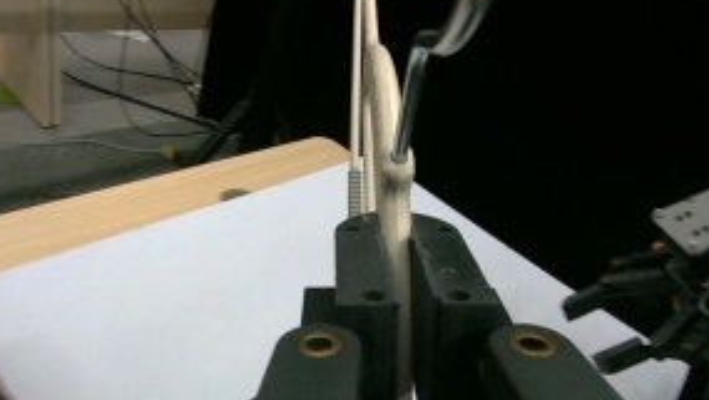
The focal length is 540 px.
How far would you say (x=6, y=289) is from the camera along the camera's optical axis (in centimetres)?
44.5

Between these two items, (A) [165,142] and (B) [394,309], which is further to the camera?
(A) [165,142]

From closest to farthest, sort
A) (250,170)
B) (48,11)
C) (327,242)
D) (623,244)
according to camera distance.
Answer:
(327,242), (250,170), (623,244), (48,11)

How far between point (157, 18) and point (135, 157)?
485 millimetres

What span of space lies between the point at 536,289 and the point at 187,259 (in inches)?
16.21

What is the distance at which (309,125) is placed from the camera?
1660 millimetres

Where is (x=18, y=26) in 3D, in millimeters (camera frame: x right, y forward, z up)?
(-988, 1586, 512)

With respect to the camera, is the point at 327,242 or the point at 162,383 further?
the point at 327,242

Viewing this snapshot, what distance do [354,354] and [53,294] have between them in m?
0.468

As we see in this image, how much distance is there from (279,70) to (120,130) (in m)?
0.670

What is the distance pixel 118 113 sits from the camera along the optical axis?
198.6cm

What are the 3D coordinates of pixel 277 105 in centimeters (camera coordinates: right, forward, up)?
(-24.2, 169.6, 29.4)

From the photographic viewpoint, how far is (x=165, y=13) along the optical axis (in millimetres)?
1856

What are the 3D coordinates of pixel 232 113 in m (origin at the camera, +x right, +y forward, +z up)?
(-0.386, 1.713, 0.274)

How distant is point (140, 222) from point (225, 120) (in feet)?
3.810

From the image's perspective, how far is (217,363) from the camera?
1.455 feet

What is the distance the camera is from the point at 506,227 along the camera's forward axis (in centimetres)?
128.3

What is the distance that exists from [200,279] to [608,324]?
47.4 cm

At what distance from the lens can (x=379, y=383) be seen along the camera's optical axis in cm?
8.0

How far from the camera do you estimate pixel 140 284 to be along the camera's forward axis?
490mm

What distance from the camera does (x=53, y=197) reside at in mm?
1518

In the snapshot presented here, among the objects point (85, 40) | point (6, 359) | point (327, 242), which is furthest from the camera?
point (85, 40)

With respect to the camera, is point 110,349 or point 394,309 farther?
point 110,349
